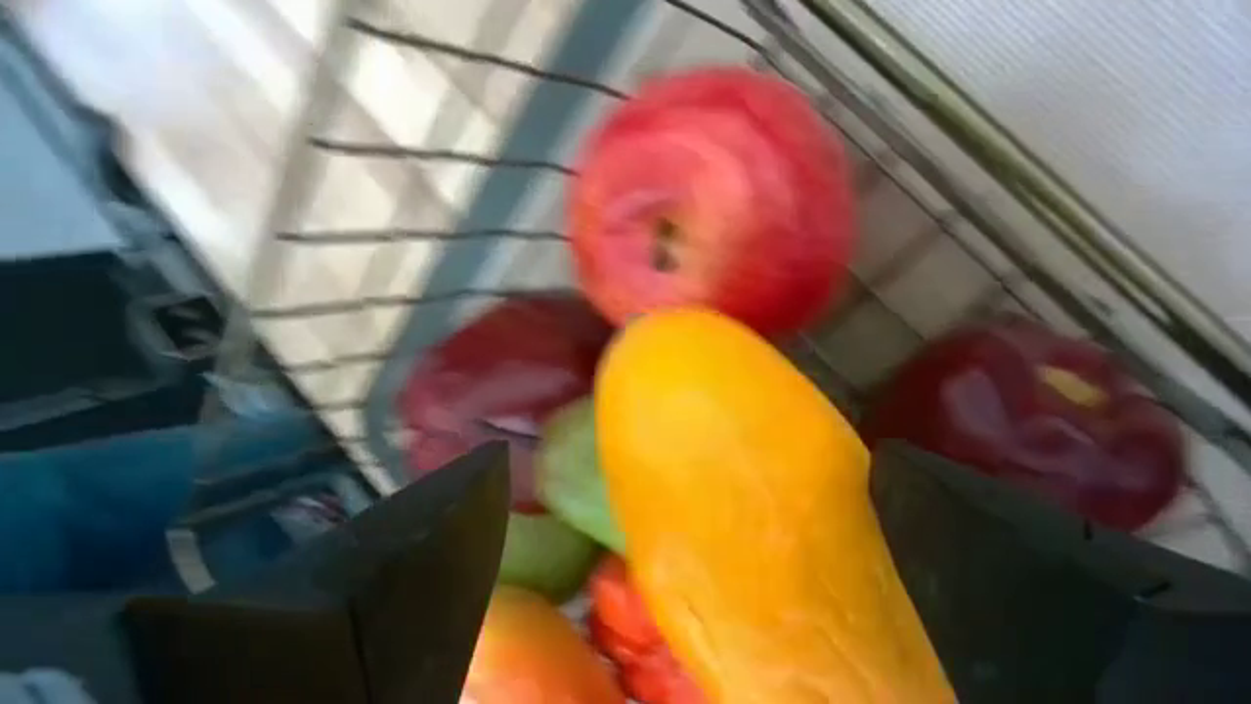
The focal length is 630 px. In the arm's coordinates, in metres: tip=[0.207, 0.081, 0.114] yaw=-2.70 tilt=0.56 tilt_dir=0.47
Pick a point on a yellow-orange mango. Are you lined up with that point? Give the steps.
Yellow-orange mango: pixel (753, 511)
Spot straight below the gripper: (714, 439)
Offset right in the picture ≈ 0.010 m
Offset up in the picture ≈ -0.010 m
Picture right, in the arm's axes = (cos(yaw), sin(yaw)) = (cos(-2.70), sin(-2.70)) = (-0.904, -0.427)
Picture up, in the arm's axes = (-sin(yaw), cos(yaw)) = (0.427, -0.904)
Move = offset right × picture right + offset up × picture up = 0.010 × (-0.904, -0.427) + (-0.010) × (0.427, -0.904) = (-0.013, 0.005) m
Target = tip + move = (0.207, 0.081) + (-0.013, 0.005) = (0.194, 0.086) m
Distance to move = √((-0.013)² + 0.005²) = 0.014 m
Lined up (within 0.02 m)? 0.014 < 0.02, so yes
